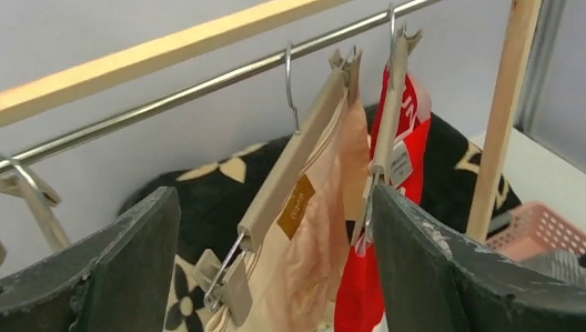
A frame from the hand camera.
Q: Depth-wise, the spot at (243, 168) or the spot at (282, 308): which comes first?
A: The spot at (282, 308) is in front.
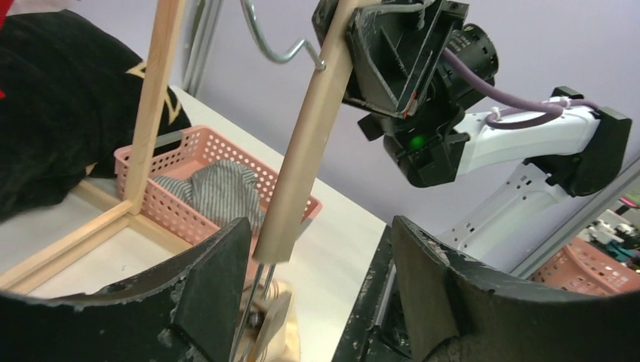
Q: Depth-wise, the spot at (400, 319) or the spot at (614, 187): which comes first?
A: The spot at (400, 319) is in front.
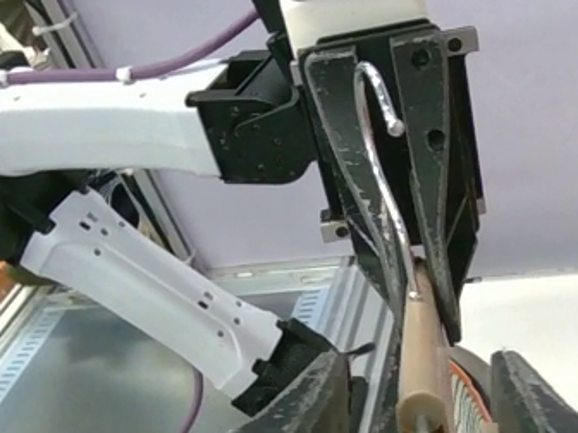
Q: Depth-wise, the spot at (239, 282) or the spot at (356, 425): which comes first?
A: The spot at (356, 425) is in front.
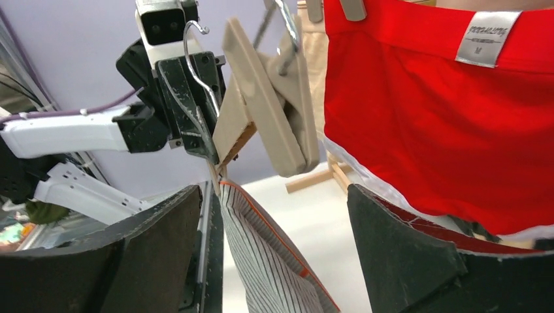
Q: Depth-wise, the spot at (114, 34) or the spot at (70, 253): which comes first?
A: The spot at (70, 253) is in front.
